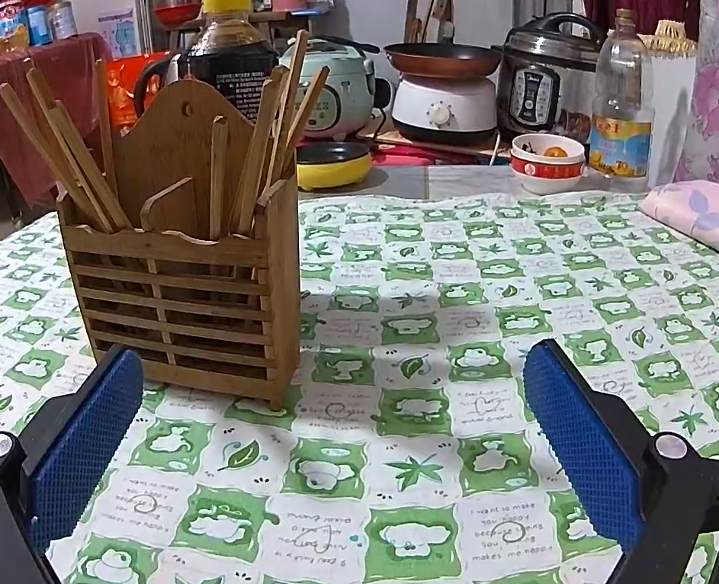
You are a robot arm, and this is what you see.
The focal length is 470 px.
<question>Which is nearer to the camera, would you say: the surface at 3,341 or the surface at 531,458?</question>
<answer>The surface at 531,458</answer>
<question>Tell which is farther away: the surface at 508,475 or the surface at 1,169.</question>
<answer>The surface at 1,169</answer>
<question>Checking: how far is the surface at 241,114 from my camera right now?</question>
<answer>11.3 inches</answer>
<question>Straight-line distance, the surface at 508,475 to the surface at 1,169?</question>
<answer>79.6 inches</answer>
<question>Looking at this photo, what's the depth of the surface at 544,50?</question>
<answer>31.3 inches</answer>
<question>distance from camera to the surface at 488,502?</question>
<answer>8.8 inches</answer>
